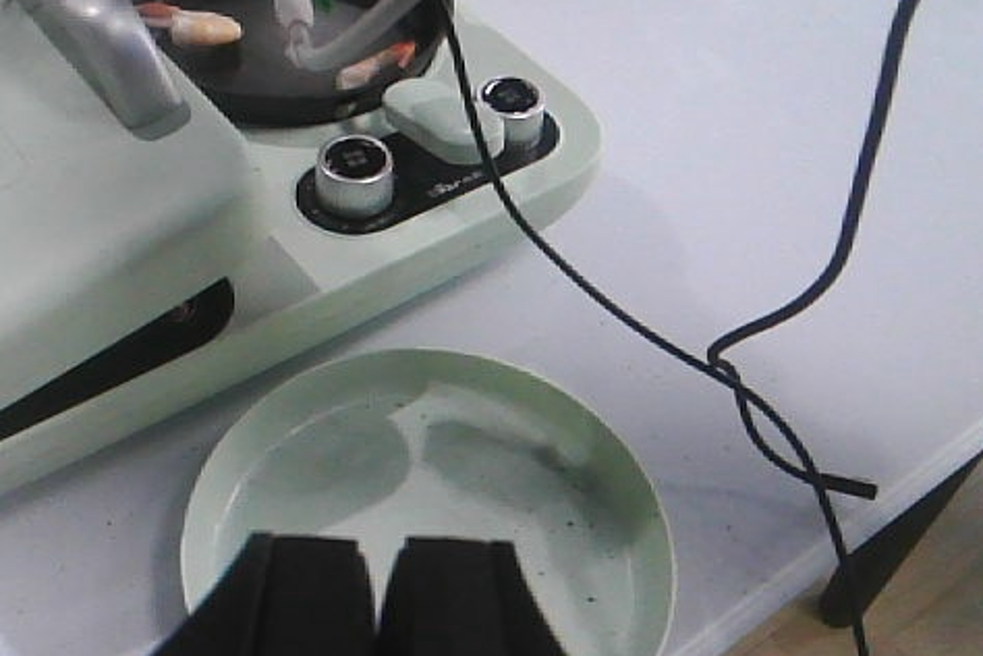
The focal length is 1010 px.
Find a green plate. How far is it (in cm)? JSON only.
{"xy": [378, 447], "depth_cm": 42.5}
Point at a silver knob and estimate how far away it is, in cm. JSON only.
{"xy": [355, 167], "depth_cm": 42.9}
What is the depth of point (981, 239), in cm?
52.2
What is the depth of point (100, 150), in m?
0.361
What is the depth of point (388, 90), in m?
0.438
